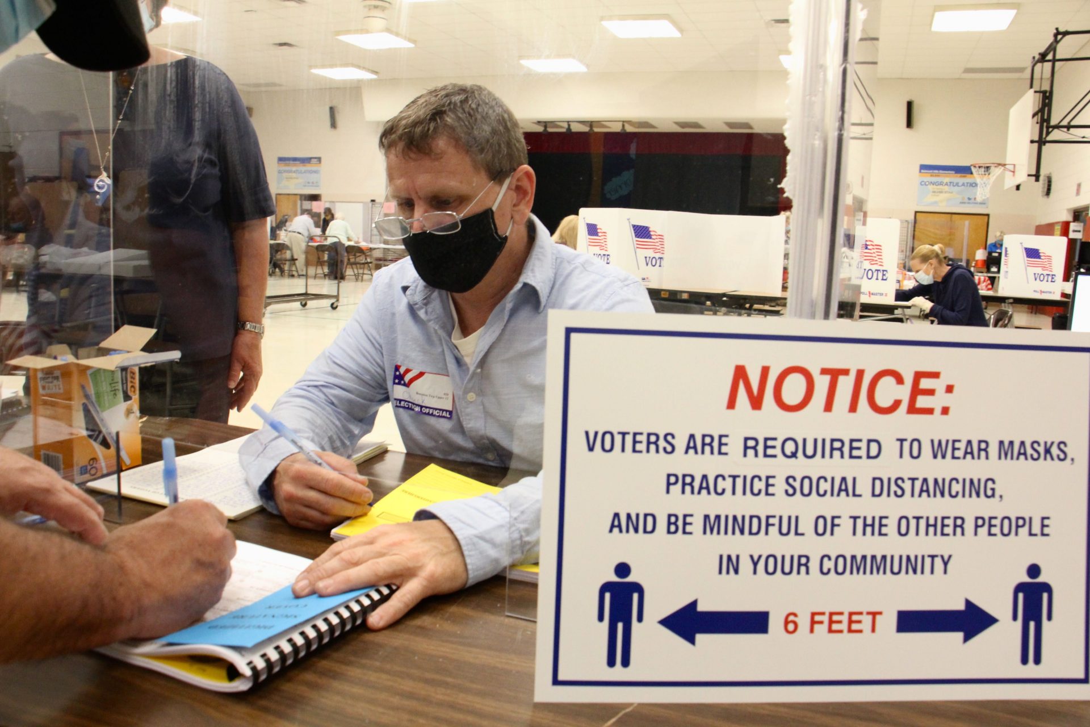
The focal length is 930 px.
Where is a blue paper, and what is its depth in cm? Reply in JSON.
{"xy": [260, 618], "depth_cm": 72.2}
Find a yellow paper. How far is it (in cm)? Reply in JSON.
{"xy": [419, 499], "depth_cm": 97.5}
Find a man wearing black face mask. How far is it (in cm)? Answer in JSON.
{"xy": [437, 359], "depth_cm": 120.2}
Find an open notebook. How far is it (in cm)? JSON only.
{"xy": [207, 479], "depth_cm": 105.1}
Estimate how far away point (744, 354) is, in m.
0.63
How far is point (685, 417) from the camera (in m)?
0.63
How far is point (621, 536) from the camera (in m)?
0.63
